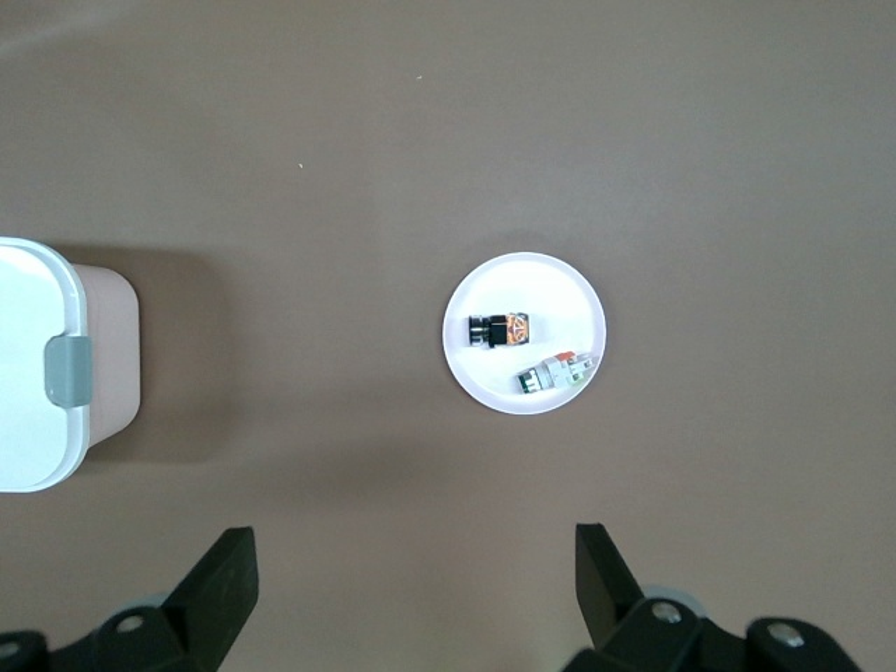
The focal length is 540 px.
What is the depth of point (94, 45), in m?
0.615
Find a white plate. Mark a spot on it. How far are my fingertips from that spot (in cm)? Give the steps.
Where the fingertips would meet: pixel (415, 535), depth ≈ 16.4 cm
White plate: pixel (539, 286), depth ≈ 62.2 cm
Ahead = object depth - fingertip depth = 62.2 - 16.4 = 45.8 cm
Right of the fingertips ≈ 11.2 cm
Down from the fingertips ≈ -11.9 cm
Total distance = √(ahead² + right² + down²) = √(45.8² + 11.2² + (-11.9)²) = 48.6 cm
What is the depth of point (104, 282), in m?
0.569
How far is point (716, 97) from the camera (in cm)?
60.2
